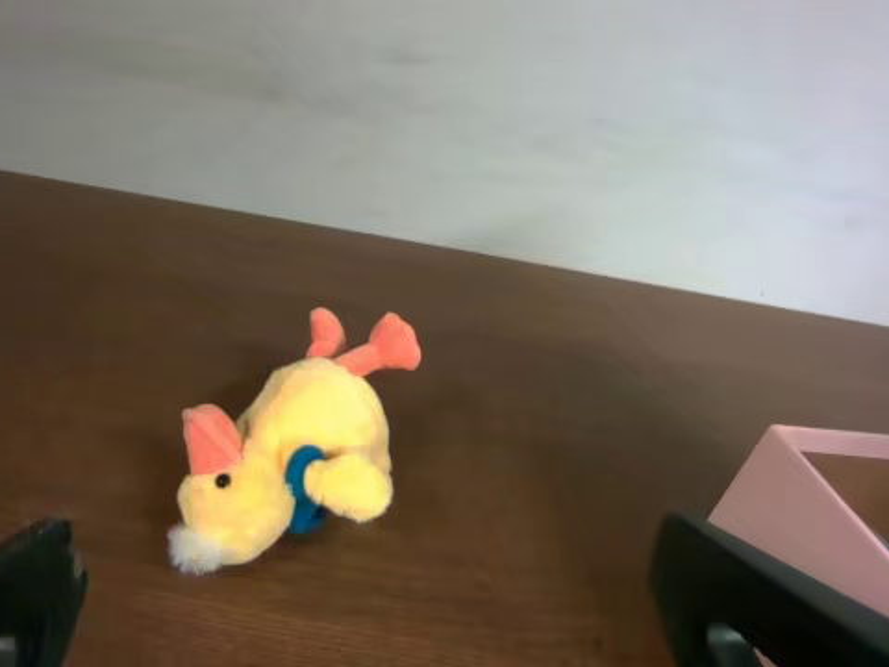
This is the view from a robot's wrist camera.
Would the gripper still be short of the yellow plush duck after advancing 6.4 centimeters in the direction it points?
Answer:
yes
Align with the yellow plush duck: left or right?
Answer:
left
